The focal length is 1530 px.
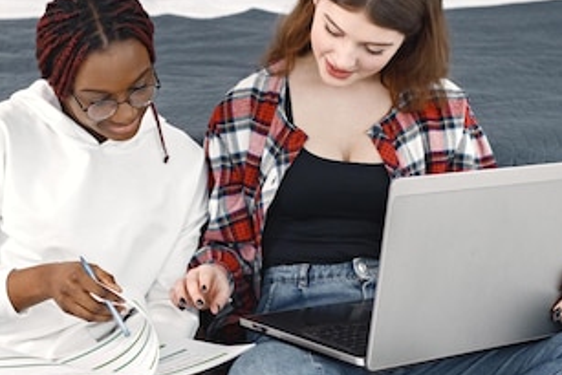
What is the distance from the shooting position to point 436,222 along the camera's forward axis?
2.02 meters

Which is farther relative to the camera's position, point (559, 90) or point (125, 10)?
point (559, 90)

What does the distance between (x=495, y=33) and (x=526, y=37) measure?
0.26 feet

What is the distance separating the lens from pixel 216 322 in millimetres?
2334

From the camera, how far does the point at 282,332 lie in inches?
84.2

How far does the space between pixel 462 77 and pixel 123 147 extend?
1.10 metres

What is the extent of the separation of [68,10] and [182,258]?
0.41 meters

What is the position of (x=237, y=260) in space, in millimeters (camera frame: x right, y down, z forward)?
(-65, 108, 2256)

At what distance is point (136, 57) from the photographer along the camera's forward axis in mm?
2057

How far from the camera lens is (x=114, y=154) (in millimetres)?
2172

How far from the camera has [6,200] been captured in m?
2.11

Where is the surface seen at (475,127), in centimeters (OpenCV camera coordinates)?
(30, -9, 237)

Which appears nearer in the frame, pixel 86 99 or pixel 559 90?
pixel 86 99

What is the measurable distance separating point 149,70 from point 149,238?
0.27 metres

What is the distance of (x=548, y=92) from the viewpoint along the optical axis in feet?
9.83

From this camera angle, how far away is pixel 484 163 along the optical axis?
236cm

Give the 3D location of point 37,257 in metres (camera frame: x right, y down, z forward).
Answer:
(-0.34, 0.10, 2.10)

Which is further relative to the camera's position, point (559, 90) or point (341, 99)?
point (559, 90)

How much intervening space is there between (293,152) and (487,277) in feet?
1.15

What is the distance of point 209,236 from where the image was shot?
89.1 inches

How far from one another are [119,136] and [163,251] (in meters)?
0.20
